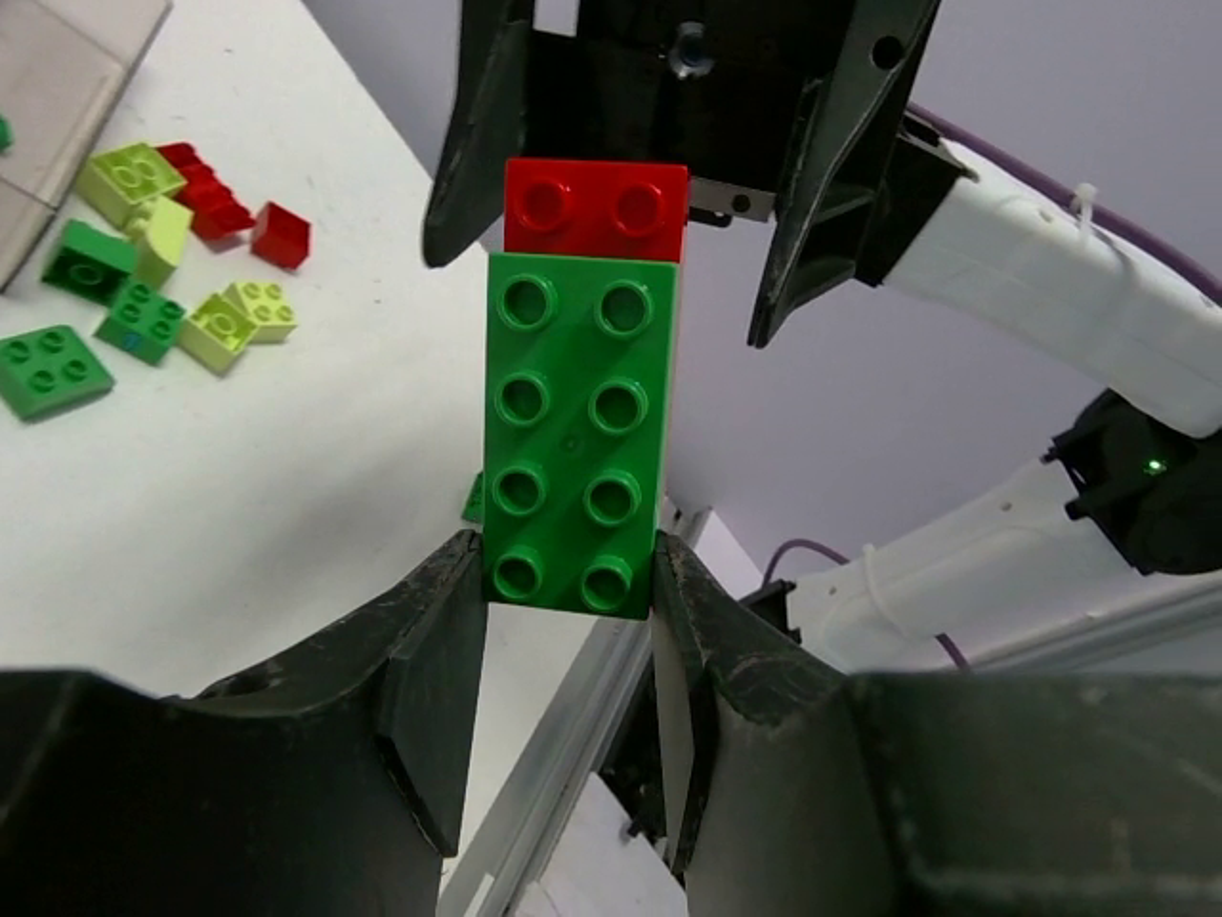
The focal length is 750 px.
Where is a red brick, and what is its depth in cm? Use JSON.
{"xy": [596, 207], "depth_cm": 12.9}
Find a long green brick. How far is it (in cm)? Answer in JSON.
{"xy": [575, 440], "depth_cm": 13.1}
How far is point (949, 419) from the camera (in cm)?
72.3
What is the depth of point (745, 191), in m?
0.240
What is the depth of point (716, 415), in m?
0.790
